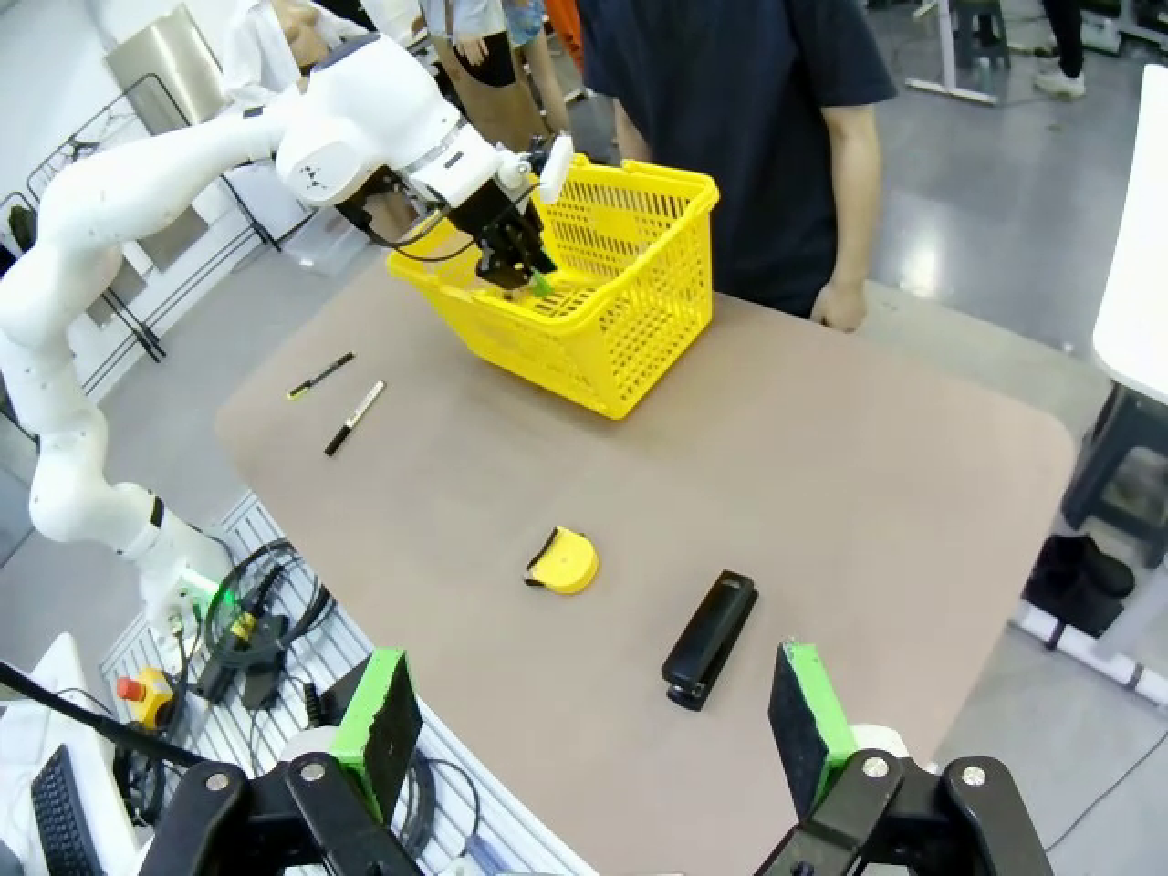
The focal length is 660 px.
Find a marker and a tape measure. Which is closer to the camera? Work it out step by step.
Marker: at (354, 418), depth ≈ 90.8 cm
Tape measure: at (566, 564), depth ≈ 62.0 cm
Depths: 62.0 < 90.8
Closer: tape measure
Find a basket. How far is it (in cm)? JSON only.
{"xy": [626, 305], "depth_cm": 62.7}
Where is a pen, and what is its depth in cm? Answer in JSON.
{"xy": [294, 393], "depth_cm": 101.7}
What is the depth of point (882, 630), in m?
0.505
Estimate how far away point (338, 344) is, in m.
1.065
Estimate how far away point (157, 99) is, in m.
3.133
